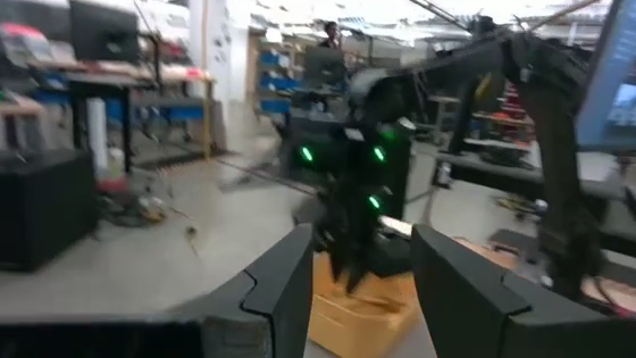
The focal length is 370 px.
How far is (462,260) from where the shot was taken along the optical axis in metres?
0.078

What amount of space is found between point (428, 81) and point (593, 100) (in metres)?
0.572

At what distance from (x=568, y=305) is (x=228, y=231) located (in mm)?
2924

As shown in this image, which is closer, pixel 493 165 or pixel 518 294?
pixel 518 294

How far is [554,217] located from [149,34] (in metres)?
3.499

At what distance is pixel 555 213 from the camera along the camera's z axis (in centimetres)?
54.2

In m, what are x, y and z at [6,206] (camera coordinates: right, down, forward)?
(-1.592, 0.139, 1.916)

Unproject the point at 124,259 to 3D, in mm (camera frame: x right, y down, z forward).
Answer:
(-1186, 494, 2289)

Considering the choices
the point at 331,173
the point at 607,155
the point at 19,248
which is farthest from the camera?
the point at 19,248

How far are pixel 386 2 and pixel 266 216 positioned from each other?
3846mm

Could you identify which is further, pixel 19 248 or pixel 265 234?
pixel 265 234

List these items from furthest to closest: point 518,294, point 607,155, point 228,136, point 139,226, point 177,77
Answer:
point 228,136
point 177,77
point 139,226
point 607,155
point 518,294

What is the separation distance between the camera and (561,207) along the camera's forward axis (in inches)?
20.93

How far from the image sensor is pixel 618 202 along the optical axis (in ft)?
3.359

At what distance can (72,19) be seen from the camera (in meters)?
2.537

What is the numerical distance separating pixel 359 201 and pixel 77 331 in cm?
38.2

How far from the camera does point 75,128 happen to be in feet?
9.776

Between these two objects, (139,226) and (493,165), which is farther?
(139,226)

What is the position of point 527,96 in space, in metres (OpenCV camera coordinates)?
(0.284, -0.112, 0.484)

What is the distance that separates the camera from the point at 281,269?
75 mm

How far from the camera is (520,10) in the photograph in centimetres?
467.6

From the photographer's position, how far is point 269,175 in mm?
4502

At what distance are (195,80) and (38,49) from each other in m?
1.792
